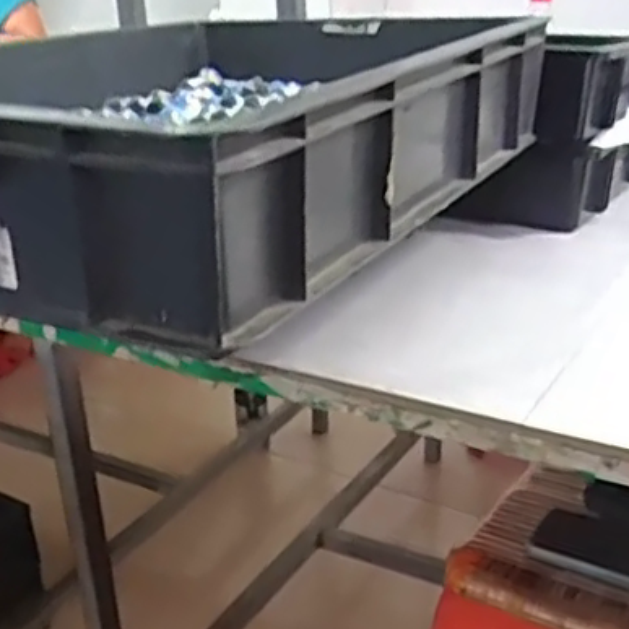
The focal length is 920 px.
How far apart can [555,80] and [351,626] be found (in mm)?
956

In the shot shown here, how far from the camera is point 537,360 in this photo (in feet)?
2.490

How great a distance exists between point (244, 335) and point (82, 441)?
0.566 meters

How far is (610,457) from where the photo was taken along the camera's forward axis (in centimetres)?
57.0

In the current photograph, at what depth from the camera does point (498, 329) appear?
0.788 metres

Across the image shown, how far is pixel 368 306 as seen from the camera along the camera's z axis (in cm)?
77.3

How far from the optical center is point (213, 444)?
6.654 ft

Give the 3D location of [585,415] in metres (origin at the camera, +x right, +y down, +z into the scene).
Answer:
(0.233, 0.087, 0.789)

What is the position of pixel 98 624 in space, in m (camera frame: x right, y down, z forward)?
(-0.257, 0.370, 1.075)

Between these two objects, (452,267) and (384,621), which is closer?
(452,267)

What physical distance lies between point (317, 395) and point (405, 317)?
0.141 meters

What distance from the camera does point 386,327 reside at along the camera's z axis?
2.479 ft

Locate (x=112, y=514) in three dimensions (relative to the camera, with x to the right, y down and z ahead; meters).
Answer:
(-0.381, 0.379, 1.717)

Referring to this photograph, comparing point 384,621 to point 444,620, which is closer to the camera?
point 444,620

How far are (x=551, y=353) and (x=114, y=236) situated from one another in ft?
1.432

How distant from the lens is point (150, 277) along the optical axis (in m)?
0.465

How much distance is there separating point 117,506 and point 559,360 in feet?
3.789

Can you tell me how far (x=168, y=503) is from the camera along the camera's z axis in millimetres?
1611

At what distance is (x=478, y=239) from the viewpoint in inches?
37.96

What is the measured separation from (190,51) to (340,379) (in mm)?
533
